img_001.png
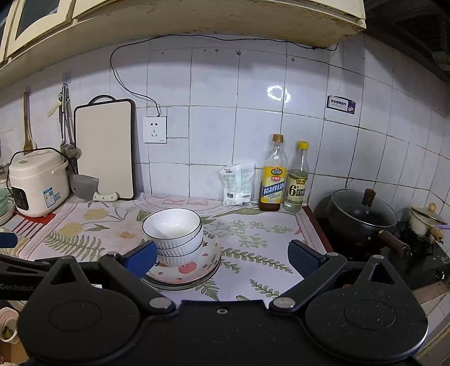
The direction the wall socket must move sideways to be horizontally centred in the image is right.
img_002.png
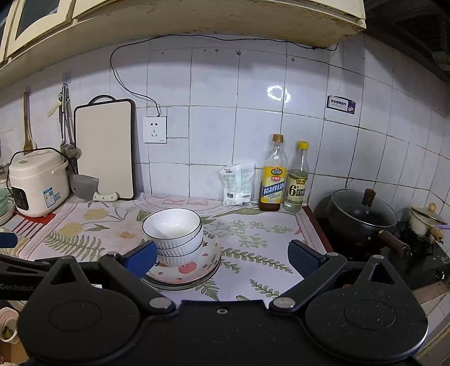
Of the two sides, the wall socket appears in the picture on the left.
